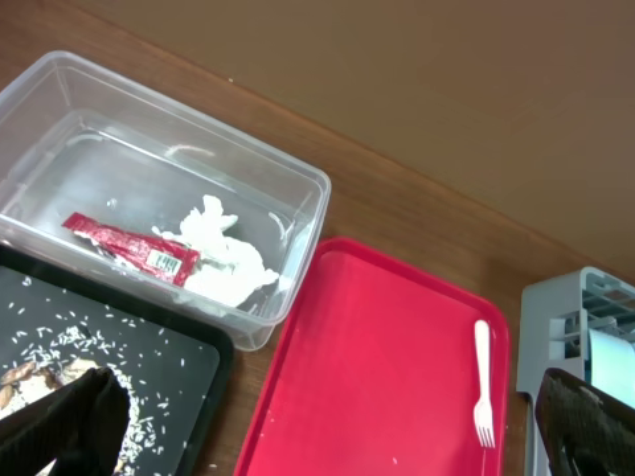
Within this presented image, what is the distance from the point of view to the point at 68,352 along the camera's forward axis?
41.8 centimetres

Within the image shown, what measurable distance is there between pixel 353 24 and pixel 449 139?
8.14 inches

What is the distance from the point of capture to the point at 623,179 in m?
0.569

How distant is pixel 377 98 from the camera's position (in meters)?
0.576

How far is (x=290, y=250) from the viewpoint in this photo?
0.516 m

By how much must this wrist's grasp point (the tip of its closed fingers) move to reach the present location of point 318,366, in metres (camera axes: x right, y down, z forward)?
(-0.001, 0.113, 0.393)

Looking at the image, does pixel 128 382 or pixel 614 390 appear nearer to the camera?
pixel 128 382

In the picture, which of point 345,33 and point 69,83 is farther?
point 345,33

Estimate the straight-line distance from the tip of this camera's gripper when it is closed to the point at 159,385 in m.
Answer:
0.389

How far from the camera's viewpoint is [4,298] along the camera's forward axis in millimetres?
421

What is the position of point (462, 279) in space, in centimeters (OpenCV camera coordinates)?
(20.7, 5.9, 60.5)

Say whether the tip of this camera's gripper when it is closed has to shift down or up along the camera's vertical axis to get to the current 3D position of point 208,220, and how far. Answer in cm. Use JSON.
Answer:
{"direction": "up", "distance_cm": 5.4}

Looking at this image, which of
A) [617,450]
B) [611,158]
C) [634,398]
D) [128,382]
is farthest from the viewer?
[611,158]

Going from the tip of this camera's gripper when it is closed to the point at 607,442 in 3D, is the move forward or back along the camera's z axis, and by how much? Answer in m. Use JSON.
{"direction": "back", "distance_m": 0.025}

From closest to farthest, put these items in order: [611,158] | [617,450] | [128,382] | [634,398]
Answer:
[617,450] → [128,382] → [634,398] → [611,158]

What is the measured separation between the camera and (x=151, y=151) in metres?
0.527

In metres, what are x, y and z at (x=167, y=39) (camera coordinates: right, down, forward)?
(-0.205, -0.273, 0.591)

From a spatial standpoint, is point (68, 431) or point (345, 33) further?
point (345, 33)

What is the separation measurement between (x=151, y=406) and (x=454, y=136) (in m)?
0.497

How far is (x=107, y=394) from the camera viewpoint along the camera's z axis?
0.296ft

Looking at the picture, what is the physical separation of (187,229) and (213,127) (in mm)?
114

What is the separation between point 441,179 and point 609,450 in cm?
62.7

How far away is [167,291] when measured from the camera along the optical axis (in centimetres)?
40.2

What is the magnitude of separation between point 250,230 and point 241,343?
0.448 ft

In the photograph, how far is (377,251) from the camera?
0.557 m

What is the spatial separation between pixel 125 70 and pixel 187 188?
0.192 m

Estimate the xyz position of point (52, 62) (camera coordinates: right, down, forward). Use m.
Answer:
(-0.265, -0.175, 0.434)
